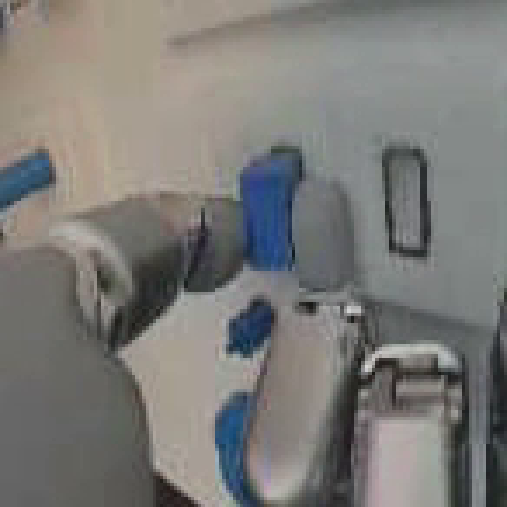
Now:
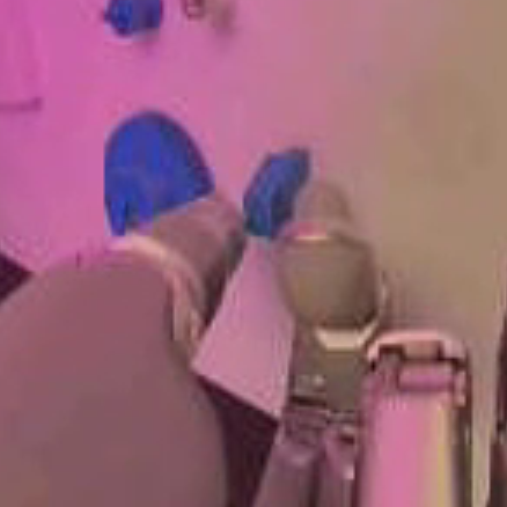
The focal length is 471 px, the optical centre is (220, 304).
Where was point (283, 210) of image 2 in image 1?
out of view
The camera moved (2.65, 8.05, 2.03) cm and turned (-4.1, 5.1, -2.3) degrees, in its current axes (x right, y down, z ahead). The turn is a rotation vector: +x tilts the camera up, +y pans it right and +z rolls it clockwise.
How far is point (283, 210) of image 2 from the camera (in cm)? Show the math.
Match in image 1: out of view, so can't triangulate
Estimated depth: about 13.7 cm
